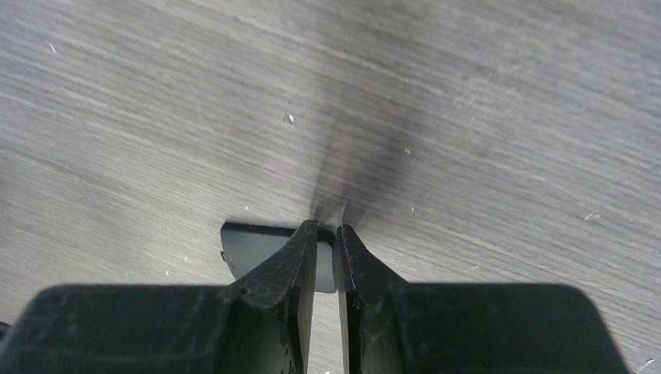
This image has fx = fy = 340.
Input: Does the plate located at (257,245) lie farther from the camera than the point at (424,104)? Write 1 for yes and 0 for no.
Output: 1
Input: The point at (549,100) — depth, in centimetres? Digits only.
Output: 10.4
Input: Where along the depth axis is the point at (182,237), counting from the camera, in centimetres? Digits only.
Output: 18.0
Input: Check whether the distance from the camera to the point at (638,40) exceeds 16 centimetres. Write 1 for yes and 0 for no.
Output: 0
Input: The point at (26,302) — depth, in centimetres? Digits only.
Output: 26.8
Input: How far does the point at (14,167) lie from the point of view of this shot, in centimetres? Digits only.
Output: 17.4
